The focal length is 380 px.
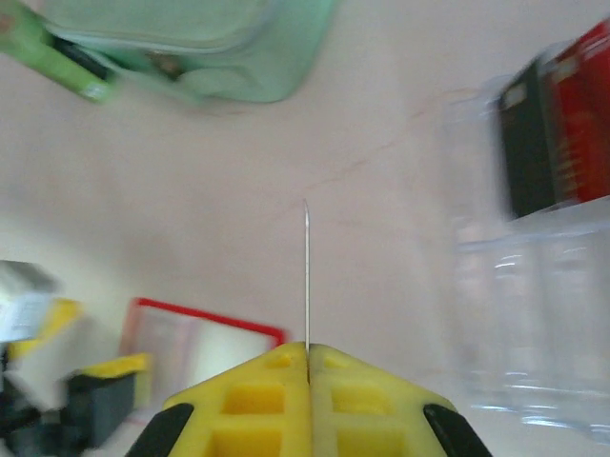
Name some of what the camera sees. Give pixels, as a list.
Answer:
- clear plastic sheet (534,314)
- held card (306,271)

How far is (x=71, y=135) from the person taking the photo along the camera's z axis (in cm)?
43.5

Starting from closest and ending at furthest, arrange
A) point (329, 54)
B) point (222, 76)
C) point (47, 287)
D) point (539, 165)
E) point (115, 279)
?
point (539, 165) < point (47, 287) < point (222, 76) < point (329, 54) < point (115, 279)

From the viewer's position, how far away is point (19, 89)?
0.49 m

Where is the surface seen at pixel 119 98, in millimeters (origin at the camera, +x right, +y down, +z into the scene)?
(-207, -147, 418)

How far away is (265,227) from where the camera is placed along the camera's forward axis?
1.065ft

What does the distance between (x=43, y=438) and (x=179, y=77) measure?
0.28 metres

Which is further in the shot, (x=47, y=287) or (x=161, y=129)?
(x=161, y=129)

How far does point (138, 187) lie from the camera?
38.4 cm

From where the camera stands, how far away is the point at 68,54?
0.37 meters

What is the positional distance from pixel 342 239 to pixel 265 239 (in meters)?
0.07

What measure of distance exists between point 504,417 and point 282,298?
0.17 m

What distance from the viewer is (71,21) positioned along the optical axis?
0.33 meters

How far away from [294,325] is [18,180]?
39.9 cm

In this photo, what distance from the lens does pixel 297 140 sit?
12.96 inches

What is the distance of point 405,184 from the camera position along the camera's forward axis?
29.0cm

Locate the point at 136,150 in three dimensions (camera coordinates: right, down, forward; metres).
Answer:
(-0.176, -0.082, 0.394)

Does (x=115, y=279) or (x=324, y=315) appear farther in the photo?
(x=115, y=279)
